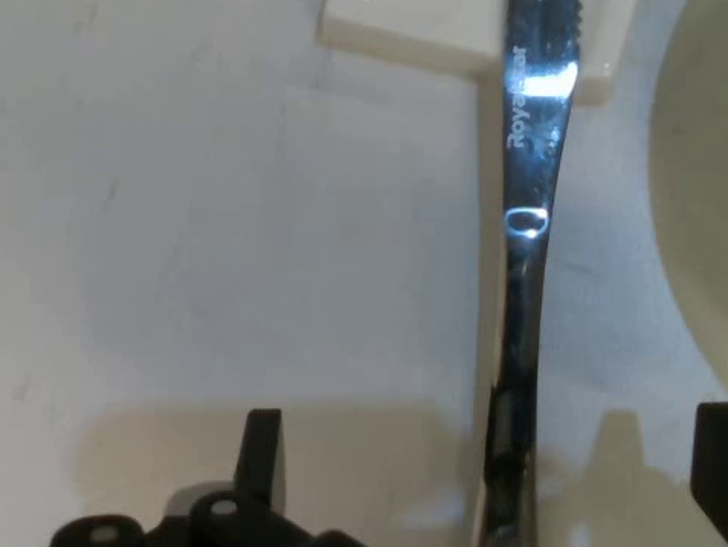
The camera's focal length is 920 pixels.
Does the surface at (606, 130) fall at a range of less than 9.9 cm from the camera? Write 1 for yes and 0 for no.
0
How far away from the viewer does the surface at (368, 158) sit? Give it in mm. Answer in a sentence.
Measured from the camera, the surface at (368, 158) is 236 mm away.
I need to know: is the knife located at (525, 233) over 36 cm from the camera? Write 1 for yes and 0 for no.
0
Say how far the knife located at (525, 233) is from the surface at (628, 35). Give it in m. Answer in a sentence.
As the crow flies, the knife located at (525, 233) to the surface at (628, 35) is 0.05 m.
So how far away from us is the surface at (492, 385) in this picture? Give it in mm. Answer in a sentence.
The z-distance from the camera to the surface at (492, 385) is 224 mm.
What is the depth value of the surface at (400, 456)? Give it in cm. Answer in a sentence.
The surface at (400, 456) lies at roughly 23 cm from the camera.
